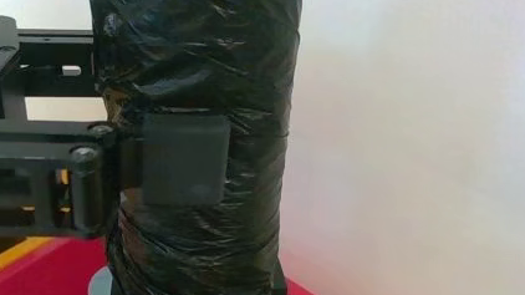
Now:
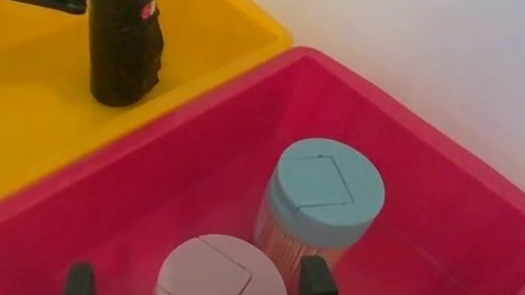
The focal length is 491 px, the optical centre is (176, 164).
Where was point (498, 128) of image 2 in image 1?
[285, 233]
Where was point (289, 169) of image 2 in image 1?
[99, 281]
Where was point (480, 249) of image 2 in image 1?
out of view
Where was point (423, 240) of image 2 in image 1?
out of view
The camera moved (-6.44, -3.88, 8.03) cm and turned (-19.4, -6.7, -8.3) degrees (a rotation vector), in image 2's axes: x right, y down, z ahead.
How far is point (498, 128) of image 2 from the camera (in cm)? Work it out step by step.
In image 1: (285, 233)
Lens distortion: small
Corrected for the turn = (285, 233) rotated by (19.4, 6.7, 8.3) degrees = (349, 85)
Disparity in x = 349 - 498 = -149 px
Pixels from centre = 349 - 176 = 173 px
Depth = (focal length * move right - pixels from centre * move ahead) / disparity = (491 * (-6.44) - 173 * 8.03) / (-149) = (-3162.04 - 1389.19) / (-149) = -4551.23 / (-149) = 30.5 cm
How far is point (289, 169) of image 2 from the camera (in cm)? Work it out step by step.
In image 1: (99, 281)
Lens distortion: small
Corrected for the turn = (99, 281) rotated by (19.4, 6.7, 8.3) degrees = (155, 105)
Disparity in x = 155 - 289 = -134 px
Pixels from centre = 155 - 176 = -21 px
Depth = (focal length * move right - pixels from centre * move ahead) / disparity = (491 * (-6.44) - (-21) * 8.03) / (-134) = (-3162.04 - (-168.63)) / (-134) = -2993.41 / (-134) = 22.3 cm
